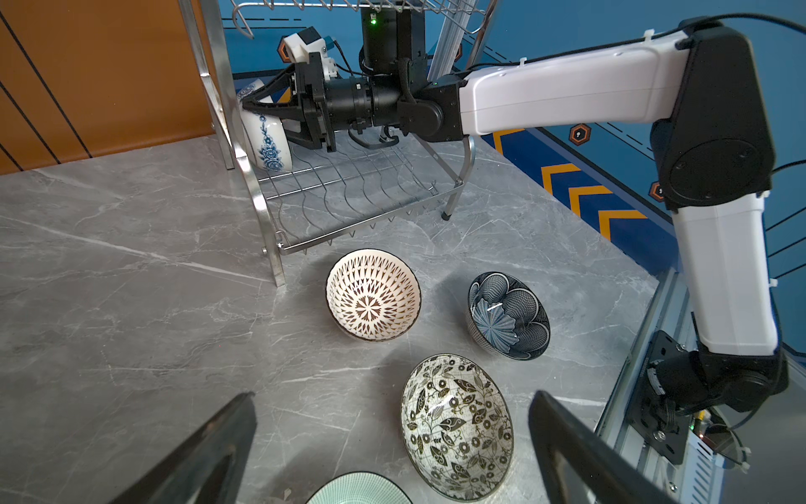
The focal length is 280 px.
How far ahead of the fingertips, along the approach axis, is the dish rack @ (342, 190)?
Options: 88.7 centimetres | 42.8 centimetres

42.8 centimetres

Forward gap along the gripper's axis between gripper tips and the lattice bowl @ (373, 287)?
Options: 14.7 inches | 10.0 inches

10.0 inches

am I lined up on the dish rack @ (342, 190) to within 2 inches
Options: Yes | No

No

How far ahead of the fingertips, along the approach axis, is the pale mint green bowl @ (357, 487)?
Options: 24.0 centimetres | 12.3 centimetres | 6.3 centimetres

6.3 centimetres

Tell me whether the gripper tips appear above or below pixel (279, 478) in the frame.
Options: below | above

above

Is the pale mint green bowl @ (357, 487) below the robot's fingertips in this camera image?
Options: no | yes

yes

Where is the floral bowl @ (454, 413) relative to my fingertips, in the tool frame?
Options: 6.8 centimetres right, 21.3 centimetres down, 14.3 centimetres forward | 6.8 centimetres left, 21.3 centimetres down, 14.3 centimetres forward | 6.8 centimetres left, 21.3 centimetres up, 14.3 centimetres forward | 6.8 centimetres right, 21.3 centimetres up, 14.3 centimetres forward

6.8 centimetres right, 21.3 centimetres down, 14.3 centimetres forward

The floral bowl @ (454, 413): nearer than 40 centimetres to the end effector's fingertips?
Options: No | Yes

Yes

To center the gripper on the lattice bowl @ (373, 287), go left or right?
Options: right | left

left

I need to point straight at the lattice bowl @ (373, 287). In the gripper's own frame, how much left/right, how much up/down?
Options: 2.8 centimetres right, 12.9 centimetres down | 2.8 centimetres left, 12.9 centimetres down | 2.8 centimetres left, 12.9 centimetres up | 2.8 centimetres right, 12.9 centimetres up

2.8 centimetres left, 12.9 centimetres down

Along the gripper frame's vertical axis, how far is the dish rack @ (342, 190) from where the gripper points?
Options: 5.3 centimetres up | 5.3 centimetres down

5.3 centimetres down

